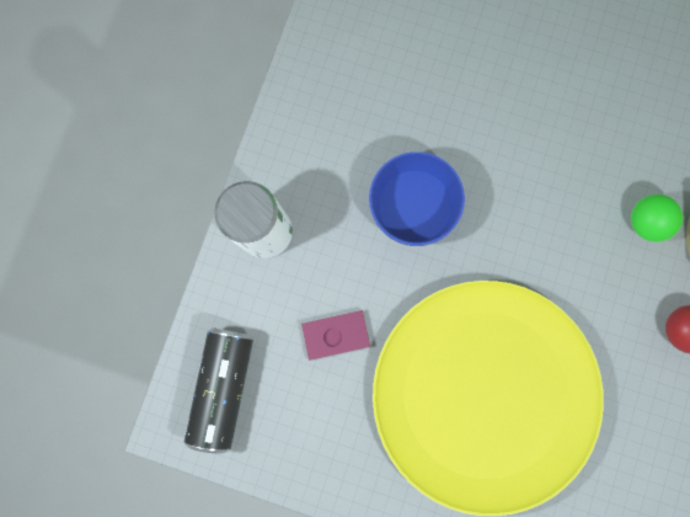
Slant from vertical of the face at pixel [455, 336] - 90 deg
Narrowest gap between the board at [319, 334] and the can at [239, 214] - 8.8 cm
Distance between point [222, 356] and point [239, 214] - 16.4 cm
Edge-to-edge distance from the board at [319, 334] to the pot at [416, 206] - 9.0 cm
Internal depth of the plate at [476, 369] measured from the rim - 1.9 cm
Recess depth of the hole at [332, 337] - 0.5 cm
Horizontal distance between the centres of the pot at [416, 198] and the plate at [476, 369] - 24.0 cm
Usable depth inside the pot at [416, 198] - 4.0 cm
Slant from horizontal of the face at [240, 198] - 0 deg
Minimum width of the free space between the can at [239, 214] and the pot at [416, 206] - 9.7 cm
